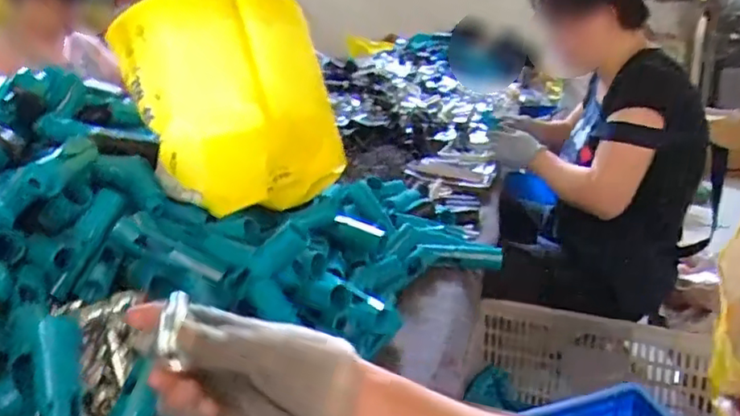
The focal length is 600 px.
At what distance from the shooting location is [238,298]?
604 mm

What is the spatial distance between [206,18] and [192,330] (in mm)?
439

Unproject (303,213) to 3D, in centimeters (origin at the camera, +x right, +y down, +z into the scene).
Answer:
(-8.4, 0.7, 76.4)

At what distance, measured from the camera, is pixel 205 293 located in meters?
0.620

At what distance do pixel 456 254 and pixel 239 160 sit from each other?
0.334 meters

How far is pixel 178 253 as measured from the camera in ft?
2.093

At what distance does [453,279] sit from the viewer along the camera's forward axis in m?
0.822

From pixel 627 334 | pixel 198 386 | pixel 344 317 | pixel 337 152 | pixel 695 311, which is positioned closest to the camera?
pixel 198 386

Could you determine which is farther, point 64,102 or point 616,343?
point 616,343

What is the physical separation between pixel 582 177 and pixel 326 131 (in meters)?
0.762

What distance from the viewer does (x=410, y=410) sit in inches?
13.81

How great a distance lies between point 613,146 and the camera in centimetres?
119.3

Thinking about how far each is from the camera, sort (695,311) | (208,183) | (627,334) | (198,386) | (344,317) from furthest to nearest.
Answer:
(695,311), (627,334), (208,183), (344,317), (198,386)

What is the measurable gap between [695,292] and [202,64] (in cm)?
128.5

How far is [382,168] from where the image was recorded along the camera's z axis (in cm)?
141.7

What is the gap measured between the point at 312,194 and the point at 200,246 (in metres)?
0.181

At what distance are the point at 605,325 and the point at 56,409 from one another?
3.682 feet

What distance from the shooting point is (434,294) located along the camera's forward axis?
0.777 meters

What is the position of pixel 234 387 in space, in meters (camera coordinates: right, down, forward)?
(-0.075, 0.100, 0.339)

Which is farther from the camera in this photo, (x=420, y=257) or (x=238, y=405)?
(x=420, y=257)

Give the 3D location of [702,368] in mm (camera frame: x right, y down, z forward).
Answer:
(685, 332, 1219)

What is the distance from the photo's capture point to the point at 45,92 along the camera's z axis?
0.722m

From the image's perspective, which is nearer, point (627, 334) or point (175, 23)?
point (175, 23)
